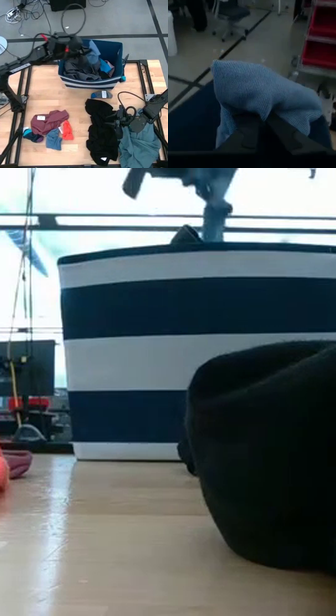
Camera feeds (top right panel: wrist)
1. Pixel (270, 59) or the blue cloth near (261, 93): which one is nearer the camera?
blue cloth near (261, 93)
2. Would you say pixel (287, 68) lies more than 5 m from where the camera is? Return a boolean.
False
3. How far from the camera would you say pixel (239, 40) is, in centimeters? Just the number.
275.8
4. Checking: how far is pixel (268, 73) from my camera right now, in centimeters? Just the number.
9.4
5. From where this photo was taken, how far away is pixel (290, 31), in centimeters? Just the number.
312.1
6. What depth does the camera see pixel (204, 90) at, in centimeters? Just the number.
36.7
